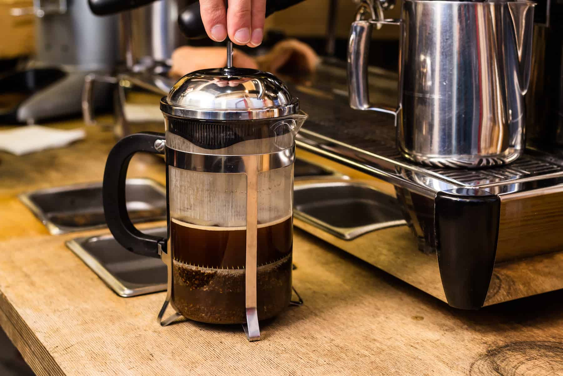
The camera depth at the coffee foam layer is 33 inches.
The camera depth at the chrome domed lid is 31 inches.
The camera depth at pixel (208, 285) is 33 inches.
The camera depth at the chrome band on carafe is 32 inches.
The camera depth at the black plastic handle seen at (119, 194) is 35 inches.
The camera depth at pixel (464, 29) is 33 inches.
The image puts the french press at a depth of 32 inches.
